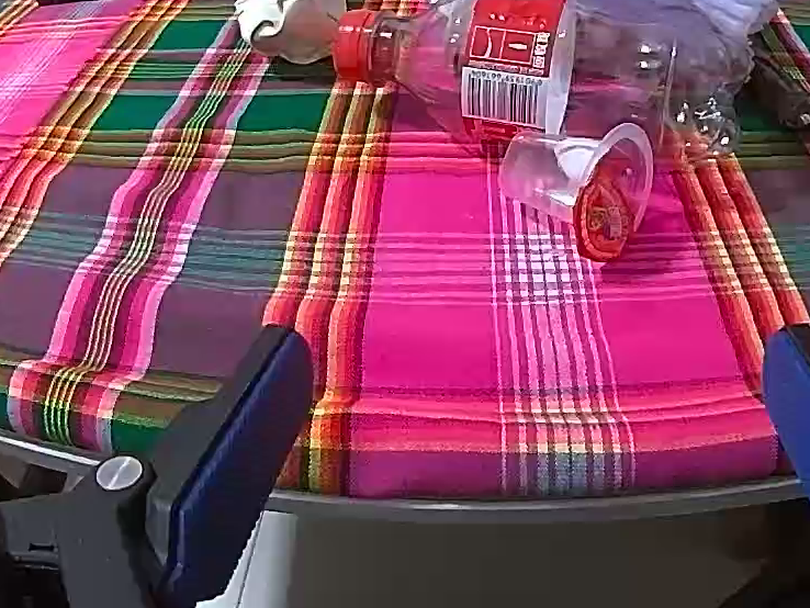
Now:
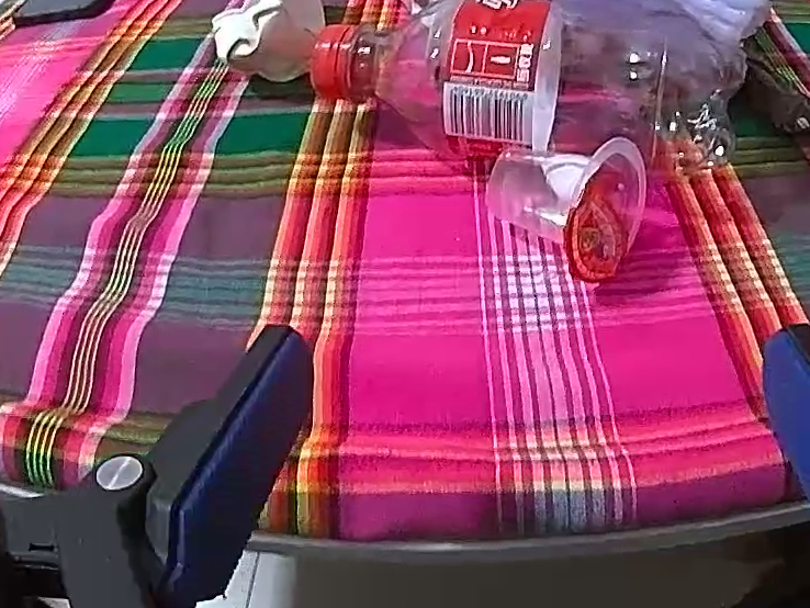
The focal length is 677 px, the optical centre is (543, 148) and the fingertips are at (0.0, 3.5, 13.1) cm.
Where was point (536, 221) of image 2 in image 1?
[547, 202]
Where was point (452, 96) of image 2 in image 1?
[470, 79]
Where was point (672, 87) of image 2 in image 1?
[681, 79]
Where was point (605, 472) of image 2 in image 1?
[606, 437]
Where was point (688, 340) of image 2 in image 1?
[689, 319]
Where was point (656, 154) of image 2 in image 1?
[664, 142]
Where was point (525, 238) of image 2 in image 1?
[535, 217]
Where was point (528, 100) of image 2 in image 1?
[542, 86]
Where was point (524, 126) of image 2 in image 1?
[538, 111]
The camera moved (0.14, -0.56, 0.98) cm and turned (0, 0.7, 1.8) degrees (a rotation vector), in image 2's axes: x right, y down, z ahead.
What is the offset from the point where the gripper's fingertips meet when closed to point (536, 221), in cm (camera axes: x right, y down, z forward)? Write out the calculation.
In image 1: (547, 202)
Lens distortion: small
Without the rotation = (547, 202) rotated by (0, -0.7, -1.8) degrees = (540, 202)
Disparity in y = 202 - 221 = -19 px
Pixels from centre = 202 - 148 = 54 px
Depth = (focal length * move down - pixels from centre * move ahead) / disparity = (677 * (-0.56) - 54 * 0.98) / (-19) = (-379.12 - 52.92) / (-19) = -432.04 / (-19) = 22.7 cm
Right of the camera = (x - centre x) * depth / focal length = (536 - 543) * 22.7 / 677 = -0.2 cm
Down from the camera = (y - centre y) * depth / focal length = (221 - 148) * 22.7 / 677 = 2.4 cm
From the fingertips = (right, down, depth) - fingertips = (-0.2, 2.4, 22.7) - (0.0, 3.5, 13.1) = (-0.2, -1.1, 9.6) cm
Would closing now pinch that exact spot? no
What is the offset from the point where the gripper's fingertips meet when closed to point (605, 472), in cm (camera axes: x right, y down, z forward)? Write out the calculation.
In image 1: (606, 437)
Lens distortion: too large to triangulate
Depth by eye ~ 14.7 cm
Right of the camera ~ 1.5 cm
Down from the camera ~ 7.7 cm
From the fingertips = (right, down, depth) - fingertips = (1.5, 7.7, 14.7) - (0.0, 3.5, 13.1) = (1.5, 4.2, 1.6) cm
Would closing now pinch that exact spot? no
